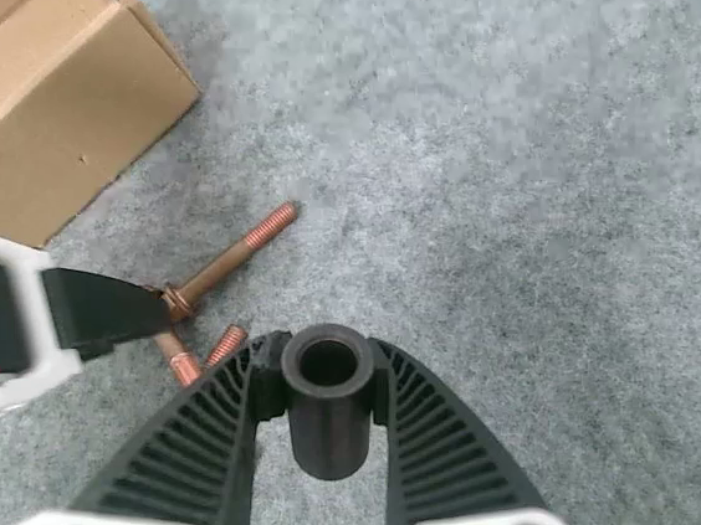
1. Is the spot at pixel (x=213, y=245) in front of the spot at pixel (x=612, y=298), as seen from the camera?
A. No
B. Yes
A
2. Give me the depth of the spot at pixel (x=52, y=452).
A. 10.1 inches
B. 6.4 inches
C. 4.1 inches
D. 2.6 inches
A
3. The spot at pixel (x=87, y=207) vs the spot at pixel (x=90, y=396): how much deeper into the scene is the first?
A. 0.8 inches
B. 1.2 inches
C. 1.7 inches
D. 0.5 inches
C
4. What depth does the camera see the spot at pixel (x=697, y=523) at?
A. 7.1 inches
B. 25.8 inches
C. 16.8 inches
D. 10.9 inches
A
5. From the camera, how far is the spot at pixel (x=366, y=217)?
A. 6.9 inches
B. 10.0 inches
C. 4.8 inches
D. 3.3 inches
B
6. dist the spot at pixel (x=697, y=523) to the spot at pixel (x=87, y=207)?
A. 12.0 inches
B. 5.7 inches
C. 2.7 inches
D. 25.6 inches
A
7. How far do you reckon the spot at pixel (x=366, y=217) is from the spot at pixel (x=52, y=452)?
A. 10.8 inches
B. 7.0 inches
C. 4.5 inches
D. 2.9 inches
B
